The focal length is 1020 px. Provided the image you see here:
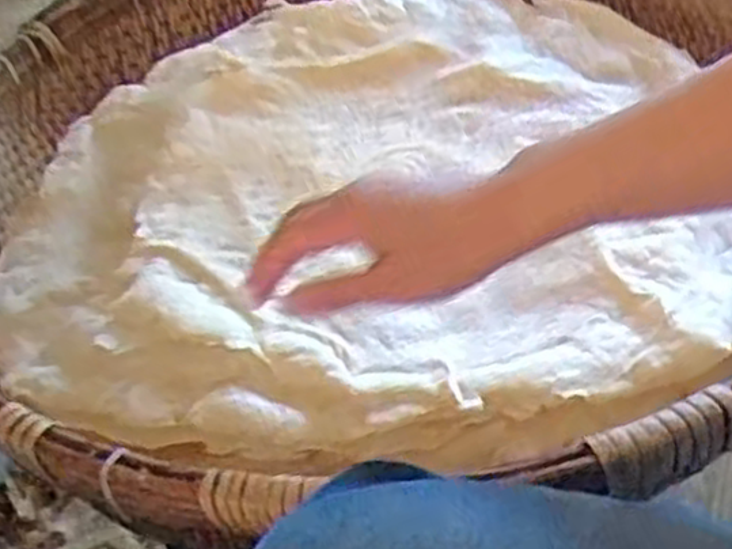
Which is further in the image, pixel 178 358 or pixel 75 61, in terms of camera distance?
pixel 75 61

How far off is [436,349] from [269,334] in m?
0.106

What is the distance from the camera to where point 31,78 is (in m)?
0.930

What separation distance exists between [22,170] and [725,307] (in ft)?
1.948

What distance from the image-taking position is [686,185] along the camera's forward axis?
0.485 metres

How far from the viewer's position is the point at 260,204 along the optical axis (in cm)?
78.1

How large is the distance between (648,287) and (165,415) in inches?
12.78

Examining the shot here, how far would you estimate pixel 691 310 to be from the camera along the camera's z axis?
65.8 cm

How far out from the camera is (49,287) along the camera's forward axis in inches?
30.19

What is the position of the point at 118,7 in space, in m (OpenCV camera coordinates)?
(-0.218, -0.237, 0.961)

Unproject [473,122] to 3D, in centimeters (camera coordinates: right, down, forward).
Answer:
(8.7, -12.2, 83.3)

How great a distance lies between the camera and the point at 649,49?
0.870 metres

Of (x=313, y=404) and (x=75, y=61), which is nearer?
(x=313, y=404)

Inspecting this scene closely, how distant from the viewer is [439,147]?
2.689 ft

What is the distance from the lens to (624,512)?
1.319 ft

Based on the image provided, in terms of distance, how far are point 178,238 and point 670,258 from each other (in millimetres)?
348

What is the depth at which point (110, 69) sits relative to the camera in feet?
3.267

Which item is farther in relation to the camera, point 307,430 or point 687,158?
point 307,430

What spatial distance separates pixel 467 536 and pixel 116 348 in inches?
13.95

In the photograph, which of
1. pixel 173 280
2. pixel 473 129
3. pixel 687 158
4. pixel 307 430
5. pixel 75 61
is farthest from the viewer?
pixel 75 61

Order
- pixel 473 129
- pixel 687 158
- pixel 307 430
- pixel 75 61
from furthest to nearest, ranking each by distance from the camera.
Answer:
pixel 75 61 > pixel 473 129 > pixel 307 430 > pixel 687 158

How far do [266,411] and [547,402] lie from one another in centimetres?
17.1

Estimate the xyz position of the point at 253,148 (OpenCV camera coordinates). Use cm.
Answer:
(-8.7, -9.8, 82.9)
